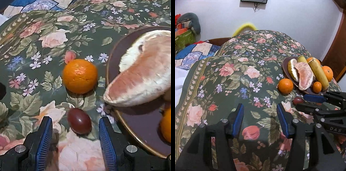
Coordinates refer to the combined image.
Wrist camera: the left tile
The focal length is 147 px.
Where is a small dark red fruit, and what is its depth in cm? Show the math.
Pixel: (79, 120)
Endpoints: (74, 108), (85, 135)
Size in the image = sqrt((85 - 74)**2 + (135 - 108)**2) = 29 px
True size ~ 2.7 cm
Distance = focal length * true size / size in the image = 147 * 2.7 / 29 = 13.7 cm
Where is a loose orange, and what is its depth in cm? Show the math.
Pixel: (79, 76)
Endpoints: (79, 58), (79, 94)
Size in the image = 94 - 58 = 36 px
True size ~ 3.7 cm
Distance = focal length * true size / size in the image = 147 * 3.7 / 36 = 15.1 cm
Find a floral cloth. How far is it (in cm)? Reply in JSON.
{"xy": [41, 51], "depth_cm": 20.5}
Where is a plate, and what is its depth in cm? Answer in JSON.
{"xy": [140, 130], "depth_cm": 11.4}
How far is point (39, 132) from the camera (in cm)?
9.4
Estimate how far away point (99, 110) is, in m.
0.144
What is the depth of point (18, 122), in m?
0.144
